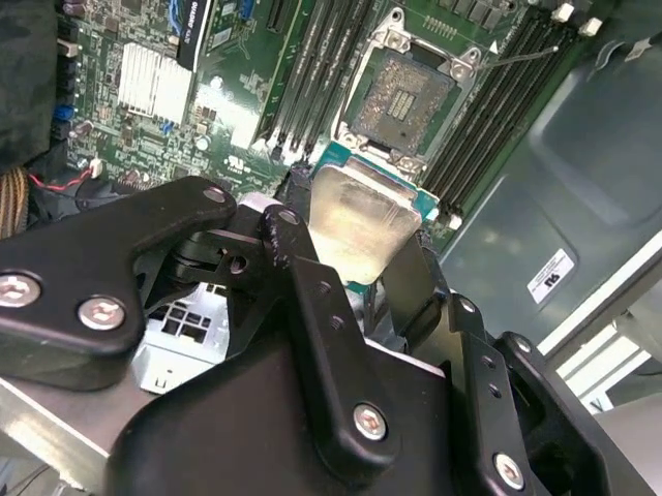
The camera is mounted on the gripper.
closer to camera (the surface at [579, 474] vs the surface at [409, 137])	surface at [579, 474]
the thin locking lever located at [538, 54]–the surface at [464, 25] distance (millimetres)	50
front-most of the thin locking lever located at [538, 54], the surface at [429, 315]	surface at [429, 315]
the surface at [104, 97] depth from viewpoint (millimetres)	285
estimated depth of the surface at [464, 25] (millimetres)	252
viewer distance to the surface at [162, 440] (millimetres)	52
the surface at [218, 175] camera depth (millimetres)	316
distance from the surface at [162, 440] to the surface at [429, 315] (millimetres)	88
